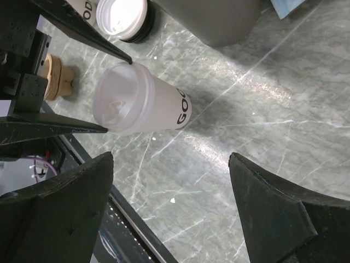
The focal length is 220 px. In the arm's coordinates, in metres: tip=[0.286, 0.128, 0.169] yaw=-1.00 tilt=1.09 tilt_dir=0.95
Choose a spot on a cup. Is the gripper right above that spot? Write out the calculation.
Cup: pixel (137, 98)
Spot straight below the gripper: (247, 154)
Gap right in the picture ≈ -0.073 m
Gap up in the picture ≈ 0.059 m
Picture right, in the arm's axes = (cos(yaw), sin(yaw)) = (cos(-1.00), sin(-1.00)) = (0.540, -0.841)
Picture up, in the arm's axes = (-sin(yaw), cos(yaw)) = (0.841, 0.540)
Move = gap right × picture right + gap up × picture up = -0.073 × (0.540, -0.841) + 0.059 × (0.841, 0.540) = (0.010, 0.093) m
New position = tip + move = (0.286, 0.128) + (0.010, 0.093) = (0.296, 0.221) m
Distance to move = √(0.010² + 0.093²) = 0.094 m
Lined up (within 0.02 m)? 0.094 ≥ 0.02, so no
